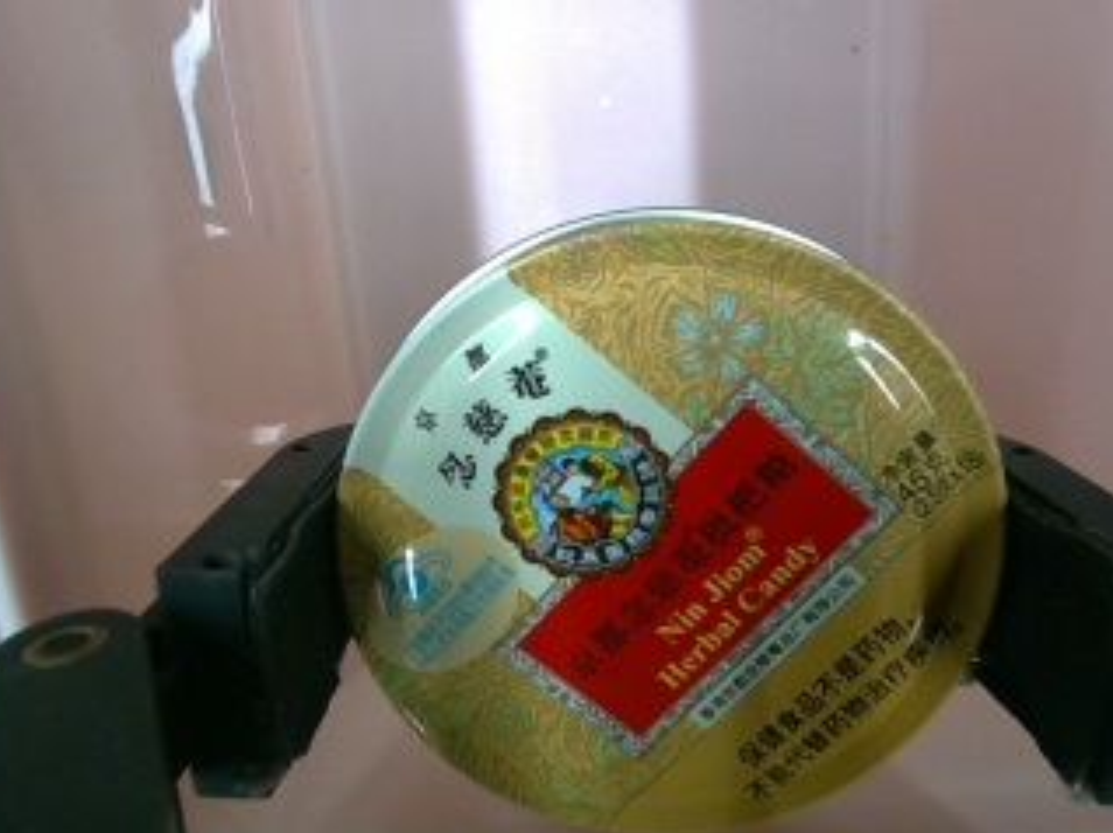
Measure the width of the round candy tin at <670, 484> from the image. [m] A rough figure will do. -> 0.06
